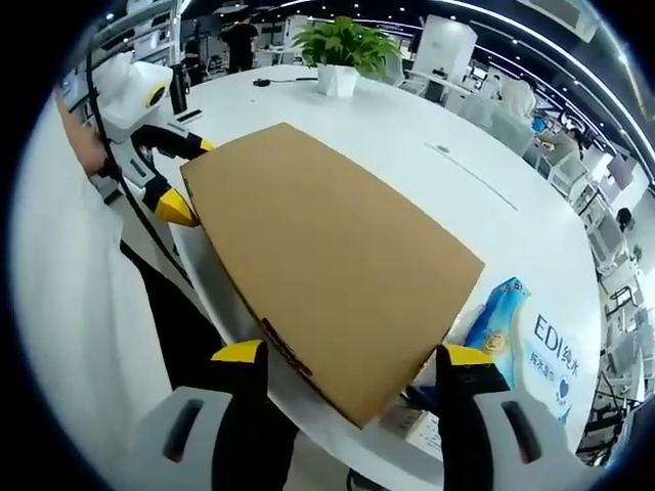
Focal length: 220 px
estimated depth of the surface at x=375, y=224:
15.9 centimetres
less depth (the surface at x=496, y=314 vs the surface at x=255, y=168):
The surface at x=496, y=314
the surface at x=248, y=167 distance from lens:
18.7 centimetres
